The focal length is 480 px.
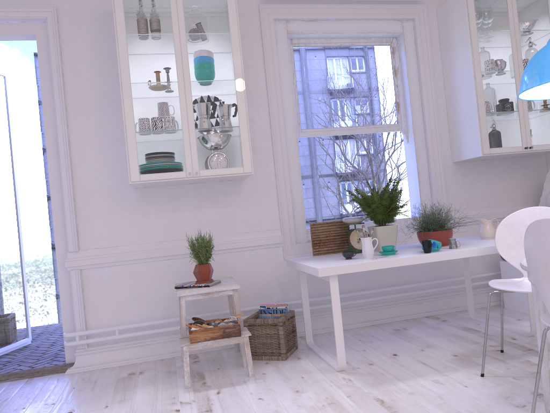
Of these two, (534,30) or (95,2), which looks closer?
(95,2)

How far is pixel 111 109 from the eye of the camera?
345 centimetres

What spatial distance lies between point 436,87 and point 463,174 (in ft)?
2.55

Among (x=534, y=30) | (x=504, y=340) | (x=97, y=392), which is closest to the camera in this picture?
(x=97, y=392)

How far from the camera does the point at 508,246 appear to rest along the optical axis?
2.77m

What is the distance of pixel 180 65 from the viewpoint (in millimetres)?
3178

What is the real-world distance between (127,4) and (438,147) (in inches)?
104

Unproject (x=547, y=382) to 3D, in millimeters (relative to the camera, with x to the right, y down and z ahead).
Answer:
(1133, 733, 1984)

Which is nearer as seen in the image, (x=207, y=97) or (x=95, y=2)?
(x=207, y=97)

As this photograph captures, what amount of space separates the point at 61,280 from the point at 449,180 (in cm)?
315

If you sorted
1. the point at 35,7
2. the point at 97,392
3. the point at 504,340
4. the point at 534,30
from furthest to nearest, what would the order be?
the point at 534,30, the point at 35,7, the point at 504,340, the point at 97,392

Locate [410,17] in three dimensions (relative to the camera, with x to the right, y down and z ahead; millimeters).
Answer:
(1138, -1591, 4014)

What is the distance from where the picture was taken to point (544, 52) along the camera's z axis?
2.19 metres

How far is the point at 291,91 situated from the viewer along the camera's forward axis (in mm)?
3795

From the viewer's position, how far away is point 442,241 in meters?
3.19

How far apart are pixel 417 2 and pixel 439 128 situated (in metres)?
1.08

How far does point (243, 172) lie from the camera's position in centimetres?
324

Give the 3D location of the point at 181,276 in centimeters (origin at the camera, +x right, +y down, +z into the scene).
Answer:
(-69, 51, 352)

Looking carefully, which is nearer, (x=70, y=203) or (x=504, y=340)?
(x=504, y=340)

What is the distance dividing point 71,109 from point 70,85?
17cm

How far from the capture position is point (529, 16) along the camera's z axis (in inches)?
150

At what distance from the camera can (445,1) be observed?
13.4 feet

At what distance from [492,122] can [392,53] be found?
3.41ft
